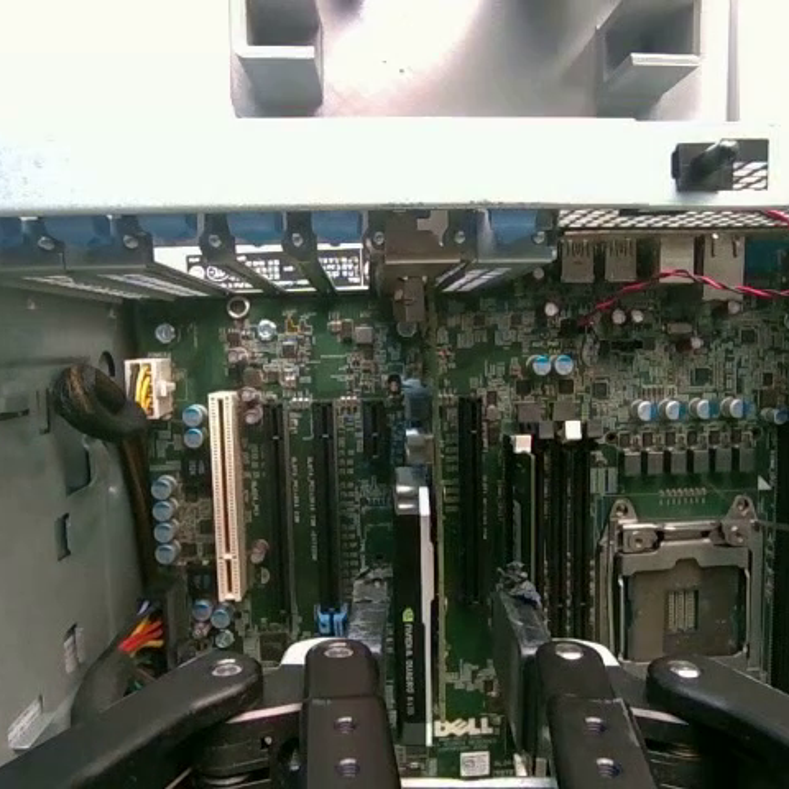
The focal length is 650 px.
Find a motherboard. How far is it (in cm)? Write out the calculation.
Pixel: (561, 439)
Edges: (161, 566), (776, 465)
Size in the image = sqrt((776 - 161)^2 + (566 - 465)^2) = 623 px
Physical size: about 27.1 cm
Depth = focal length * physical size / size in the image = 650 * 27.1 / 623 = 28.3 cm
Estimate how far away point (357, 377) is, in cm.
27.4
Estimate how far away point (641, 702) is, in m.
0.10
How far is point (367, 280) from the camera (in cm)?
26.6
